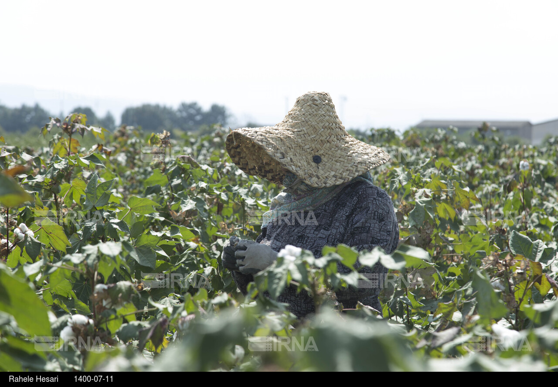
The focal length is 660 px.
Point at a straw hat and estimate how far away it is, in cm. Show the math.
Location: (304, 146)
Edges: (226, 144), (389, 155)
Size in pixels = √((389 - 226)² + (155 - 144)²) = 163 px
True size ≈ 49.6 cm
Distance from the camera = focal length · true size / size in pixels = 660 · 49.6 / 163 = 200.8 cm
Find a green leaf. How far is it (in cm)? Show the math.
Location: (488, 300)
Edges: (476, 271), (496, 320)
Size in pixels = √((496 - 476)² + (320 - 271)²) = 53 px
True size ≈ 10.4 cm
Distance from the camera = focal length · true size / size in pixels = 660 · 10.4 / 53 = 129.5 cm
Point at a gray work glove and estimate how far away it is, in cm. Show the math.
Location: (254, 256)
Edges: (235, 256), (277, 256)
Size in pixels = 277 - 235 = 42 px
True size ≈ 11.2 cm
Distance from the camera = focal length · true size / size in pixels = 660 · 11.2 / 42 = 176.0 cm
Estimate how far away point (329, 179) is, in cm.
191.7
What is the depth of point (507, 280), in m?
1.60
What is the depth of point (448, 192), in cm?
250.0
